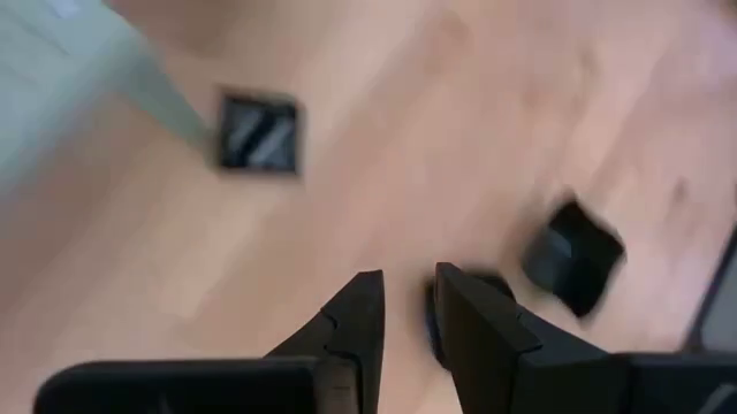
Operator: Depth-wise, how much farther is the spot at pixel [673, 37] than the spot at pixel [495, 30]? Answer in a sentence.
Robot: The front-to-back separation from the spot at pixel [495, 30] back to the spot at pixel [673, 37] is 6.2 centimeters.
Operator: How far off is the spot at pixel [525, 178] from whoever took this picture? Answer in a sentence.
Robot: The range from the camera to the spot at pixel [525, 178] is 35.6 centimeters.
Operator: Is the separation between the spot at pixel [651, 337] and the camera under 90 centimeters? (yes/no)
Robot: yes
